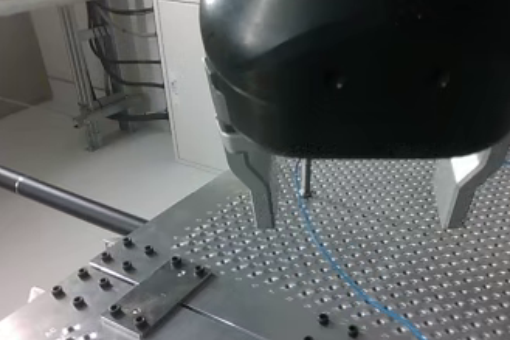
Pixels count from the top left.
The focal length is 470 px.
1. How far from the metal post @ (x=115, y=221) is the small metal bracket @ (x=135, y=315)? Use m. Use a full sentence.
The actual distance between the small metal bracket @ (x=135, y=315) and the metal post @ (x=115, y=221) is close to 0.222 meters.
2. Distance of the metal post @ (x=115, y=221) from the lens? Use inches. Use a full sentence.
The metal post @ (x=115, y=221) sits 24.1 inches from the camera.
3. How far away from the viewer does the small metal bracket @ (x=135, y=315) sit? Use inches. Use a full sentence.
The camera sees the small metal bracket @ (x=135, y=315) at a depth of 16.9 inches.
